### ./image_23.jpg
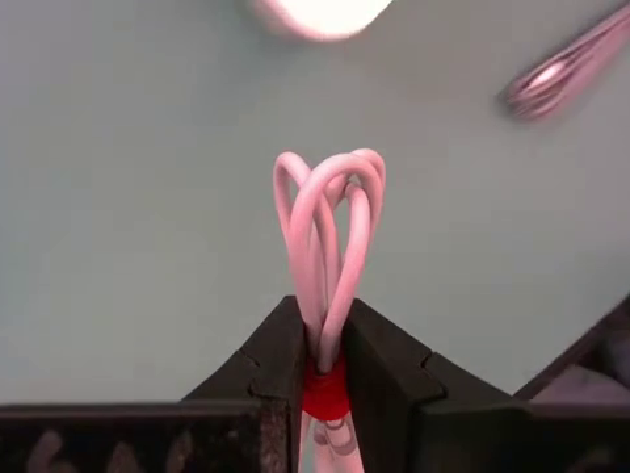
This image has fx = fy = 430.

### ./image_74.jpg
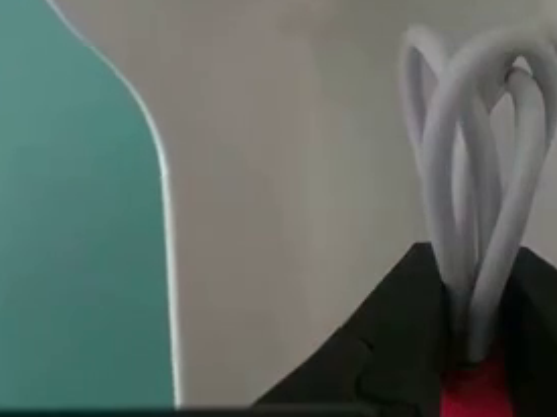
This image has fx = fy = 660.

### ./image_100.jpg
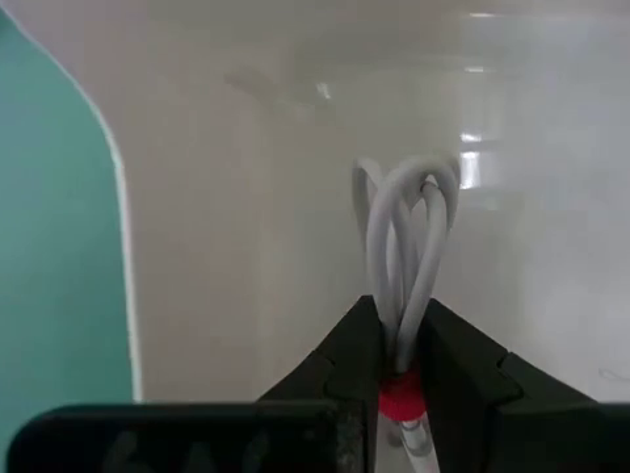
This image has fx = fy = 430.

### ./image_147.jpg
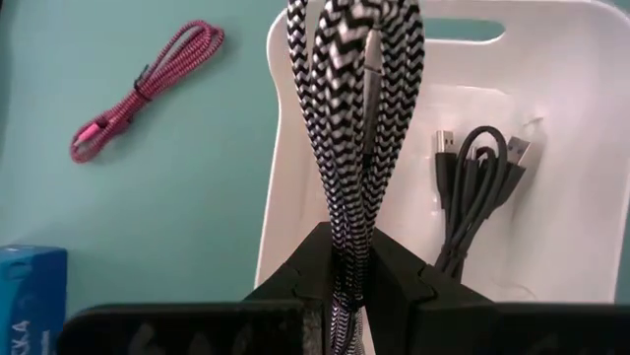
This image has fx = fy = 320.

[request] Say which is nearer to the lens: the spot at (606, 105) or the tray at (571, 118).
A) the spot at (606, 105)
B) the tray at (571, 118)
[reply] A
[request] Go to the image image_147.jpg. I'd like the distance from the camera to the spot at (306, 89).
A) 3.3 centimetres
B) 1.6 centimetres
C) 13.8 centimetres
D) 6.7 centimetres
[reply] D
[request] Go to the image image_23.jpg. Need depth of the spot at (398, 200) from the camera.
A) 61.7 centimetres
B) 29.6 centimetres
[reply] B
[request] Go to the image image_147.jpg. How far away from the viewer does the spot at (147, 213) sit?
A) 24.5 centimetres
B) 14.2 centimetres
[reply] A
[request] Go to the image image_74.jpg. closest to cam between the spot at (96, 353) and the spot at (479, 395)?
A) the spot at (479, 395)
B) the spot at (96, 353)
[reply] A
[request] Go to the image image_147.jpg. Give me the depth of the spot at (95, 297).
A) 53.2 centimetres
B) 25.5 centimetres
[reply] B
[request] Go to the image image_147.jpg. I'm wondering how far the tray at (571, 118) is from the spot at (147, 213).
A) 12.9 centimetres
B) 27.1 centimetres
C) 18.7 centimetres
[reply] B
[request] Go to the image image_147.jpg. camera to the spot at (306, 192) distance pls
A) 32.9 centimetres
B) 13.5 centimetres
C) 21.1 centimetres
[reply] C
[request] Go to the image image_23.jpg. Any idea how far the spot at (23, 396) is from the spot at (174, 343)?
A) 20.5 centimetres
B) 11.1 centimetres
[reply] B
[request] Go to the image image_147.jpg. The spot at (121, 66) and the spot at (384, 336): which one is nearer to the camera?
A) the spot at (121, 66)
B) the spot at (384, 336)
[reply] B
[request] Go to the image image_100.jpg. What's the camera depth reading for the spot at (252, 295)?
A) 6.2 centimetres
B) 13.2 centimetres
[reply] B
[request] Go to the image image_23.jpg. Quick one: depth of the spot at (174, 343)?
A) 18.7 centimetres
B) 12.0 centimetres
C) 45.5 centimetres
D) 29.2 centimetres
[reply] D
